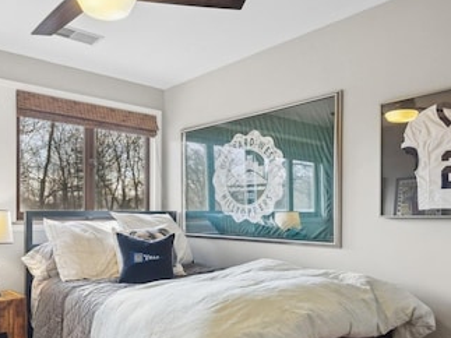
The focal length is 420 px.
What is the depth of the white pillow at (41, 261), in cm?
310.2
